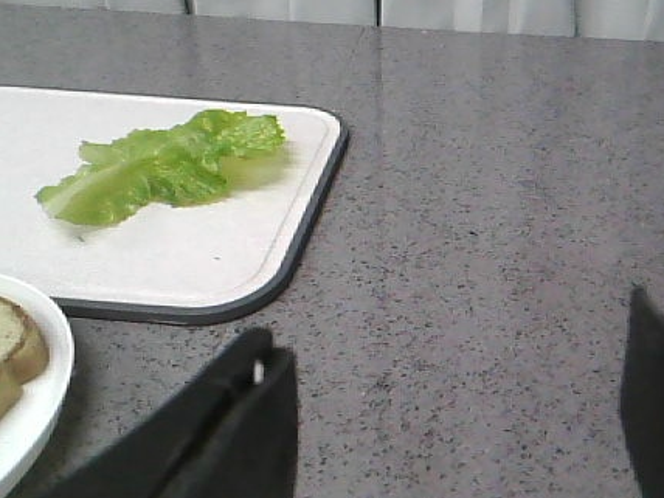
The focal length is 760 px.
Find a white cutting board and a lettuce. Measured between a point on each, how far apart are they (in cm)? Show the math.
White cutting board: at (185, 264), depth ≈ 43.0 cm
Lettuce: at (171, 166), depth ≈ 49.0 cm
Offset in the image plane ≈ 6.2 cm
Depth offset = 49.0 - 43.0 = 6.0 cm
Distance = sqrt(offset in the image plane^2 + depth offset^2) = sqrt(6.2^2 + 6.0^2) = 8.6 cm
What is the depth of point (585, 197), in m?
0.515
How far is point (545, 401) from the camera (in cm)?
35.8
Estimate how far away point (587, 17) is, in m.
0.787
